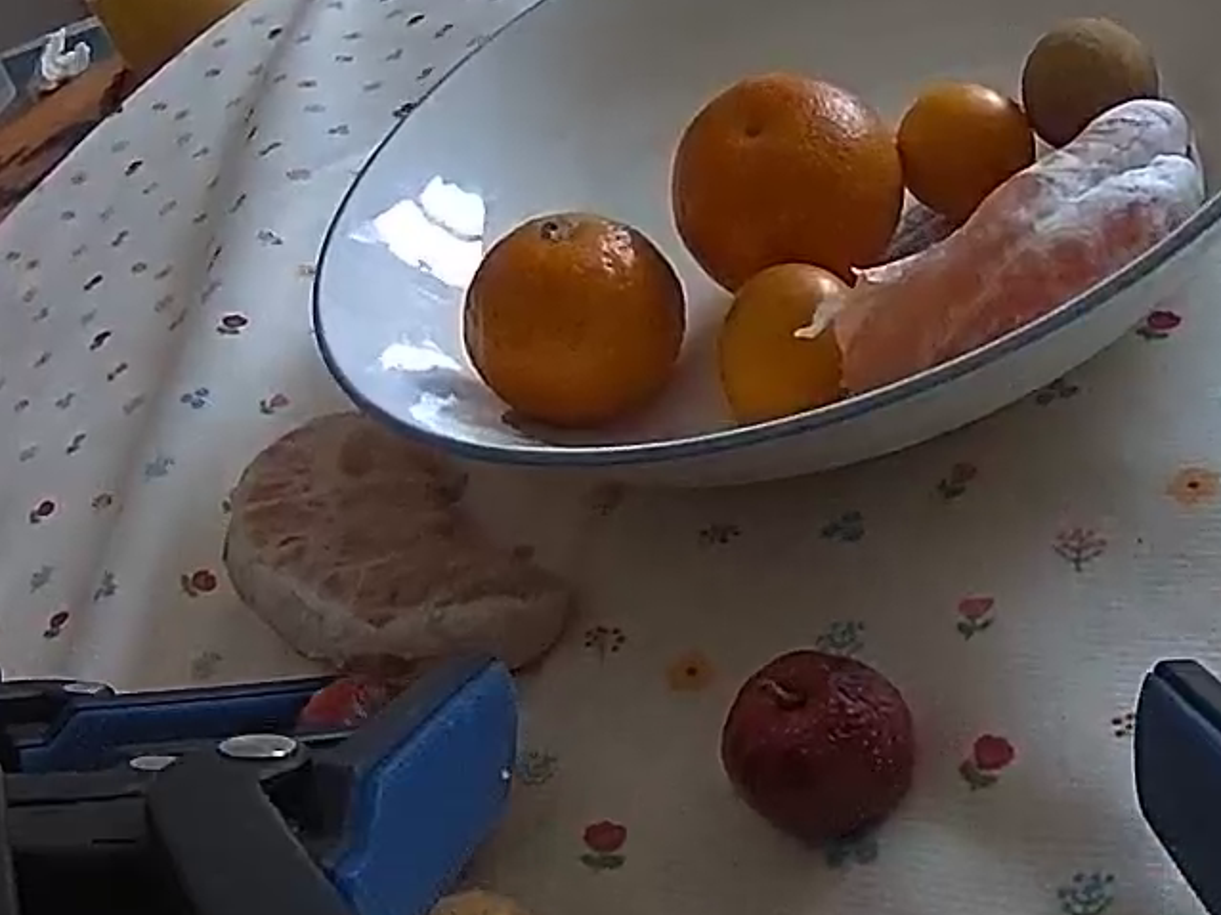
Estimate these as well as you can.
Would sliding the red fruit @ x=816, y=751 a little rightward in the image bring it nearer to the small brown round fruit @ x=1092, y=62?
yes
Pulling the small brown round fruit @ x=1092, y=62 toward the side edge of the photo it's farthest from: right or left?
left
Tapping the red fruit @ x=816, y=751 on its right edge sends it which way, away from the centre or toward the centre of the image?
toward the centre
